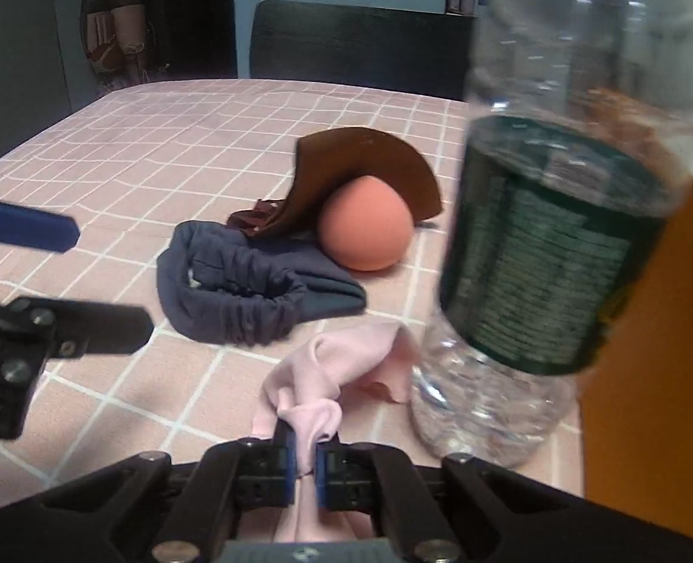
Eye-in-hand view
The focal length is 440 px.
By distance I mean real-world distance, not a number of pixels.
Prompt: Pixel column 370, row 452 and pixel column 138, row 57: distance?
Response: 306 centimetres

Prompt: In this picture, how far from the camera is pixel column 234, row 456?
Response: 9 centimetres

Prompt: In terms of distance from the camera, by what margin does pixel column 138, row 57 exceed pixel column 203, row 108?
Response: 190 centimetres

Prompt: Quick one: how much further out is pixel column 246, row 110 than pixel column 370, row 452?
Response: 40 centimetres

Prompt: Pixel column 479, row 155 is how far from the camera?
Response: 10 centimetres

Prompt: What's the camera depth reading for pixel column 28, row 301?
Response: 10 centimetres

